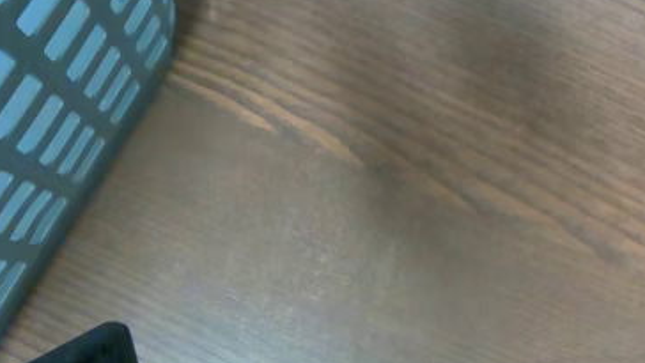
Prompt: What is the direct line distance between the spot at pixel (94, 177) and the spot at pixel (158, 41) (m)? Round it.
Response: 0.09

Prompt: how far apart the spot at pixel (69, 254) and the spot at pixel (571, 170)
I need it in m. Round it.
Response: 0.32

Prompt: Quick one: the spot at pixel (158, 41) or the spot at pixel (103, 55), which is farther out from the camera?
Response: spot at pixel (158, 41)

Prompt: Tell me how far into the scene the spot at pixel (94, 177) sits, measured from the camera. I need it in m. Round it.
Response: 0.36

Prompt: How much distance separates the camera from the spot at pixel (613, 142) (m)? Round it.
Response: 0.38

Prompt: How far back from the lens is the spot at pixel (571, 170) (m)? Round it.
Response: 0.37

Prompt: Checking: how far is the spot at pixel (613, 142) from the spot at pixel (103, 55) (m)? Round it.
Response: 0.32

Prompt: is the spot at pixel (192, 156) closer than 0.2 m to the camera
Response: no

